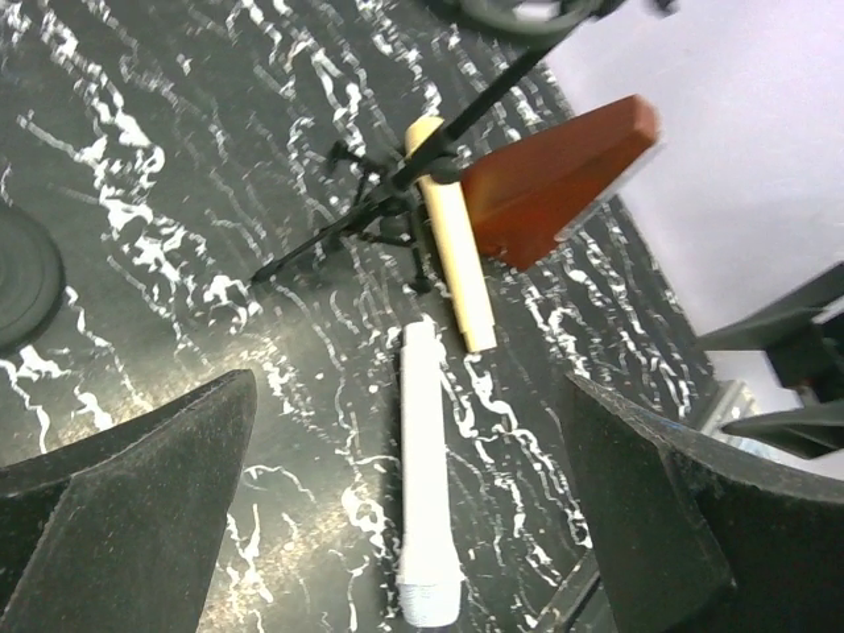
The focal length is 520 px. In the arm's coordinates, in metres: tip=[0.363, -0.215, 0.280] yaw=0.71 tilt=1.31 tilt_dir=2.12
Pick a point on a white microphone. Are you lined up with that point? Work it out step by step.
White microphone: at (429, 566)
Going straight down, the gripper lands at: (205, 468)
Error right in the picture ≈ 0.156 m
Error up in the picture ≈ -0.062 m
Picture right, in the arm's axes = (cos(yaw), sin(yaw)) = (cos(0.71), sin(0.71)) = (0.758, 0.652)
Picture up, in the arm's axes = (-sin(yaw), cos(yaw)) = (-0.652, 0.758)
Move = error right × picture right + error up × picture up = 0.156 × (0.758, 0.652) + (-0.062) × (-0.652, 0.758) = (0.159, 0.055) m
Target = tip + move = (0.363, -0.215) + (0.159, 0.055) = (0.522, -0.160) m
Length of the move = √(0.159² + 0.055²) = 0.168 m
Lined up (within 0.02 m)? 0.168 ≥ 0.02, so no
